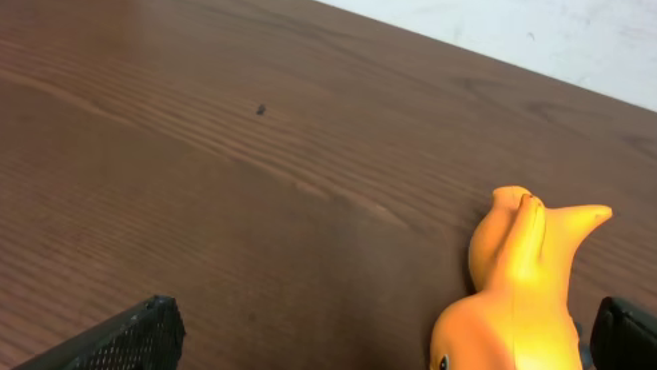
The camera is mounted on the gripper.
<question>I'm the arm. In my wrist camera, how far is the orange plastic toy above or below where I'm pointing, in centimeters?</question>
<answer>down: 8cm</answer>
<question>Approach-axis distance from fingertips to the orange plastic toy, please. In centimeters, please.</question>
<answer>6cm</answer>
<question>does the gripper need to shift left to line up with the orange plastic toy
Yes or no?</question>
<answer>no</answer>
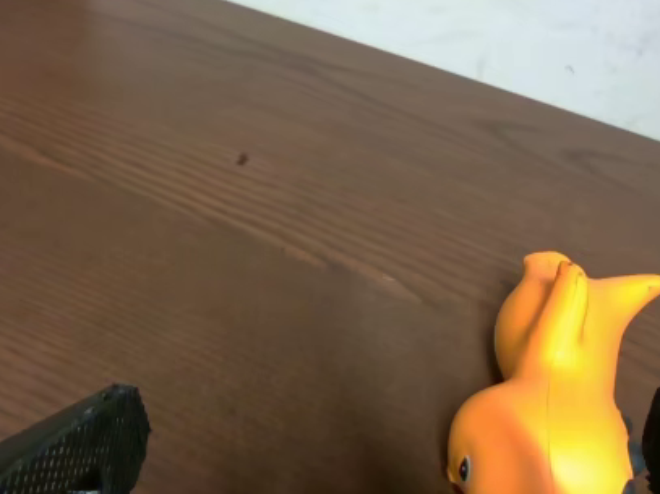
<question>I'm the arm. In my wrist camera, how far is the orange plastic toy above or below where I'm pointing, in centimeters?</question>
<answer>down: 8cm</answer>
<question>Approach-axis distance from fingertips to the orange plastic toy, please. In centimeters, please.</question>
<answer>6cm</answer>
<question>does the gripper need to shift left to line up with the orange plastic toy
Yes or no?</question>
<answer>no</answer>
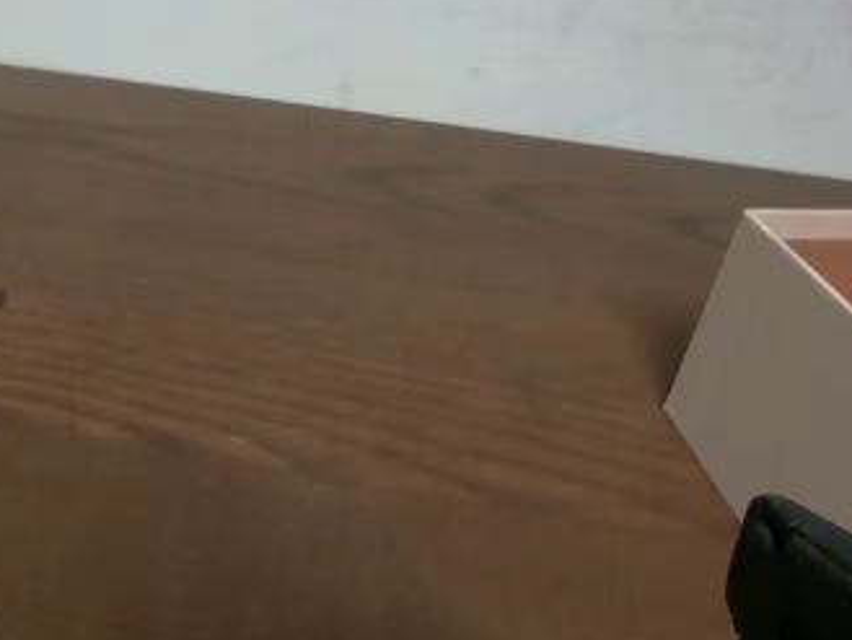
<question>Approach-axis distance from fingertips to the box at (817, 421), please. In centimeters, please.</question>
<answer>15cm</answer>
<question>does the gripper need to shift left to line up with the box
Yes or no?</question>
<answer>no</answer>
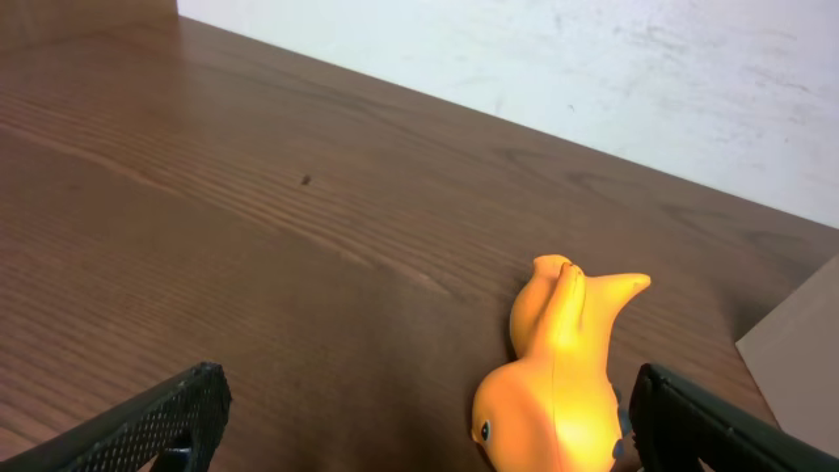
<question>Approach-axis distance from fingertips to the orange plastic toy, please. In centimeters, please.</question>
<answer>6cm</answer>
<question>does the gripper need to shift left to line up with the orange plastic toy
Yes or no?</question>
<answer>no</answer>
